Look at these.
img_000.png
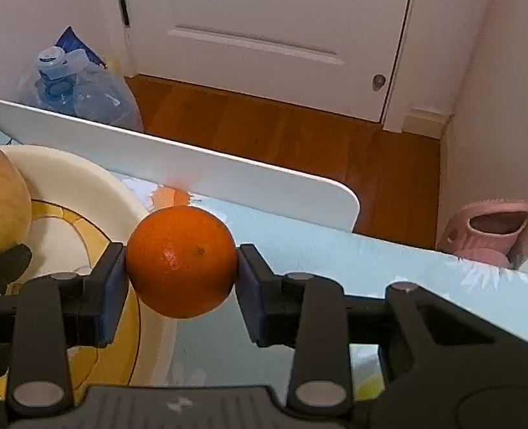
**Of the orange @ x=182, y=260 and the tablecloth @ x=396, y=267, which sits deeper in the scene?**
tablecloth

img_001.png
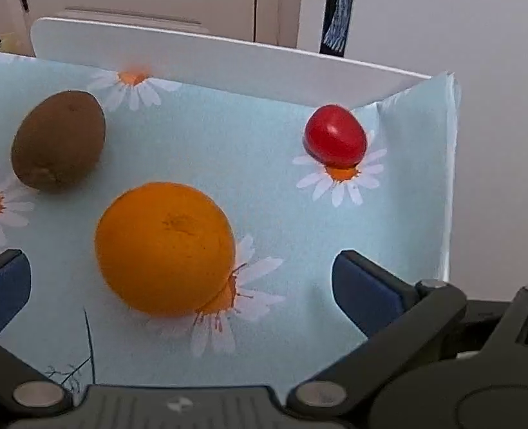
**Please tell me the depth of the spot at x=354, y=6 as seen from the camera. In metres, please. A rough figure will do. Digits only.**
0.31

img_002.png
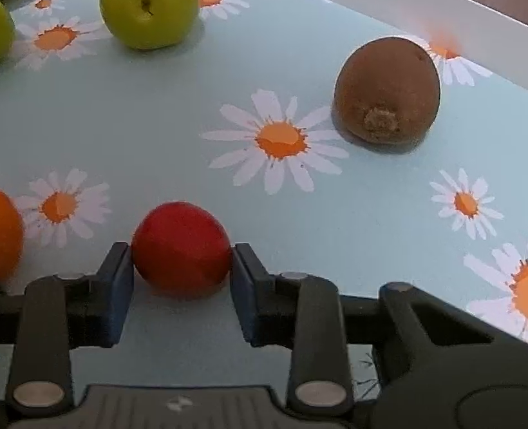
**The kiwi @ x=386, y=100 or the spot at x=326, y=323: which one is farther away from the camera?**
kiwi @ x=386, y=100

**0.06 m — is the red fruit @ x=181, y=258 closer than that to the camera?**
No.

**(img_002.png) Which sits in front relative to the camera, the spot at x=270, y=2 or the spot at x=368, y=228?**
spot at x=368, y=228

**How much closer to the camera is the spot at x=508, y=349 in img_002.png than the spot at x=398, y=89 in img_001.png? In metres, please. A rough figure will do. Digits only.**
0.20

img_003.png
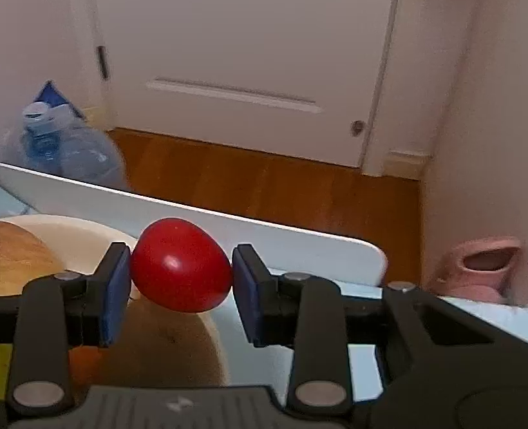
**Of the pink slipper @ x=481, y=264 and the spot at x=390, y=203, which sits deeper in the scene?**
spot at x=390, y=203

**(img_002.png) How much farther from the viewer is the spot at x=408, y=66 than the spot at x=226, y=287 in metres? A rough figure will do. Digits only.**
0.03

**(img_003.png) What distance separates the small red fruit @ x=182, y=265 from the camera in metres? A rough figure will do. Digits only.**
0.13

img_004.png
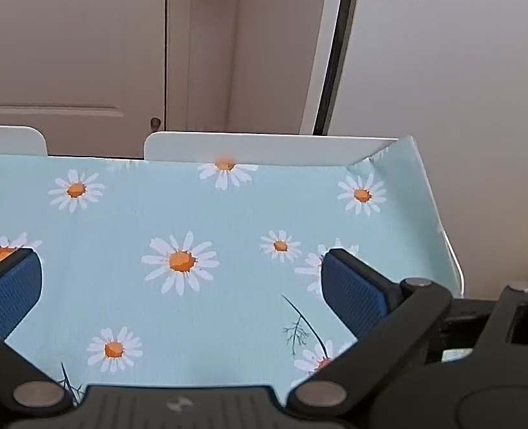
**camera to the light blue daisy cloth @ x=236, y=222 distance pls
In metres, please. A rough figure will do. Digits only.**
0.44

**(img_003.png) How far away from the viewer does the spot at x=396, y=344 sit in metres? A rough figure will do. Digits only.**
0.08

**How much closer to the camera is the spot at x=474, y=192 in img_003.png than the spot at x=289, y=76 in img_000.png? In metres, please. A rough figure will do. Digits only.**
0.39

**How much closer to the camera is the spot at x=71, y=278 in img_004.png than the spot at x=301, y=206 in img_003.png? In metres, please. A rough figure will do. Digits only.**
0.93

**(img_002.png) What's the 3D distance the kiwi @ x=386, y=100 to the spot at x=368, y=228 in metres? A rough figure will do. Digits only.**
0.05

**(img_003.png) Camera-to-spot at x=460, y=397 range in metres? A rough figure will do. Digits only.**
0.06

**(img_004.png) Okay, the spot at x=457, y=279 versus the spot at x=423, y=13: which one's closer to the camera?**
spot at x=457, y=279

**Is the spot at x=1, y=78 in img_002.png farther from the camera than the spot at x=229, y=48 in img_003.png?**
No.

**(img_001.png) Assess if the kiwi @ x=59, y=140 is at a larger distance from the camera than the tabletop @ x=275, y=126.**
No.

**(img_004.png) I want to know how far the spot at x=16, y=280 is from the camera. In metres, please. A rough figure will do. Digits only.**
0.11

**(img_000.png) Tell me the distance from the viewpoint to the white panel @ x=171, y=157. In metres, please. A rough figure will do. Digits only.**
0.25

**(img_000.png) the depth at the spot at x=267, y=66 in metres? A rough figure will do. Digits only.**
1.27

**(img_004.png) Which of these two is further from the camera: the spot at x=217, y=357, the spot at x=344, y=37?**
spot at x=344, y=37

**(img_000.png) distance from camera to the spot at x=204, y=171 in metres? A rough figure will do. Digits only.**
0.25

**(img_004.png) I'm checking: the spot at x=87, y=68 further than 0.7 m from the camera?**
Yes.

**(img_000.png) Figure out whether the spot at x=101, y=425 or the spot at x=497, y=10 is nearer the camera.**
spot at x=101, y=425

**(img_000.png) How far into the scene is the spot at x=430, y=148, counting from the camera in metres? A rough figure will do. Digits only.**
1.31

